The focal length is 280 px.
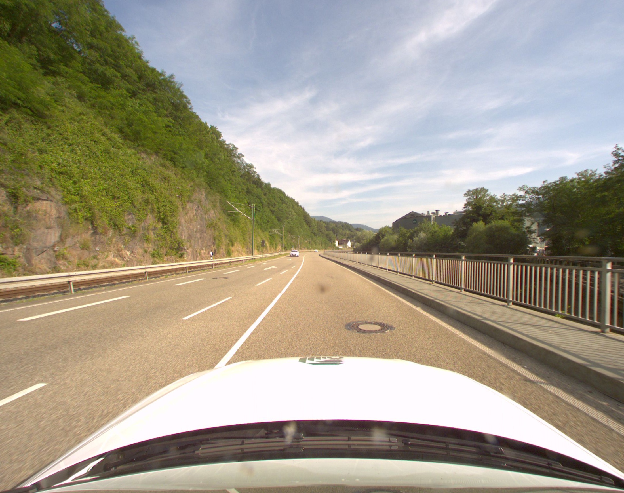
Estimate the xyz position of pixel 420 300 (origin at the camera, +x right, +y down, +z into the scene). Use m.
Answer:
(3.05, 1.51, 7.63)

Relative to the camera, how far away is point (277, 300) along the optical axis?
7.95m

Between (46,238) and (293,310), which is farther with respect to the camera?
(46,238)

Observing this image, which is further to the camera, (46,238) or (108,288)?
(46,238)

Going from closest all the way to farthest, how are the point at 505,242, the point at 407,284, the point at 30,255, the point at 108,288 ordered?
1. the point at 407,284
2. the point at 108,288
3. the point at 30,255
4. the point at 505,242

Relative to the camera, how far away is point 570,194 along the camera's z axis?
33.8 metres

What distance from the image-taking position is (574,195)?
3170 cm

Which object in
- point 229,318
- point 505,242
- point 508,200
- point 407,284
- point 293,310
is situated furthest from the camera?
point 508,200

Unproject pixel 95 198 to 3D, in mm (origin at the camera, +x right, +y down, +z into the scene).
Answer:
(-15495, -3333, 20102)

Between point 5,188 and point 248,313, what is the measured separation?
53.3ft

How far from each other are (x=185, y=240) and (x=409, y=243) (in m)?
53.2

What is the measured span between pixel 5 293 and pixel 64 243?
29.4ft

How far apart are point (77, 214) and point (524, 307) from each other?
76.4 ft

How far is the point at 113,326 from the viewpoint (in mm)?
5417

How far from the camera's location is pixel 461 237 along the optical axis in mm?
54985

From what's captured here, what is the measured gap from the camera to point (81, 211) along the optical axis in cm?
1841

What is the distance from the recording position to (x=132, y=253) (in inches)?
886

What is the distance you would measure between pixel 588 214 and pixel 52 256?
160ft

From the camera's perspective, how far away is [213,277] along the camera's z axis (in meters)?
14.7

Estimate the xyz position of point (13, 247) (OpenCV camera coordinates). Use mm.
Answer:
(-14843, 76, 14016)

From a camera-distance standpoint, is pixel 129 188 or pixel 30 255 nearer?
pixel 30 255

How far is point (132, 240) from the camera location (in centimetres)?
2320

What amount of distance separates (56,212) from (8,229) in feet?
9.07
